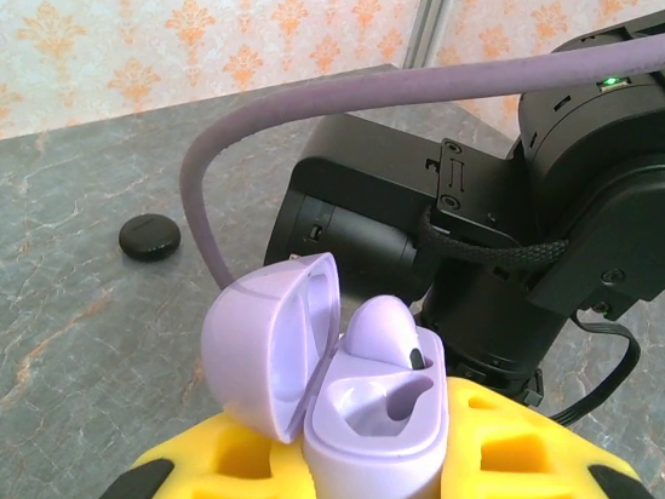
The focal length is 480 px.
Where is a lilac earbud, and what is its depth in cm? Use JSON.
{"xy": [382, 334], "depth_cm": 8.1}
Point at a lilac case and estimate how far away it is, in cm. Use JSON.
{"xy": [371, 418], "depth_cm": 7.2}
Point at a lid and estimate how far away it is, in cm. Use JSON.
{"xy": [269, 339], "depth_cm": 6.0}
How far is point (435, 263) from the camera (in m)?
0.169
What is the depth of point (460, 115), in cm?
75.0
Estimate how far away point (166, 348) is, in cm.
35.1
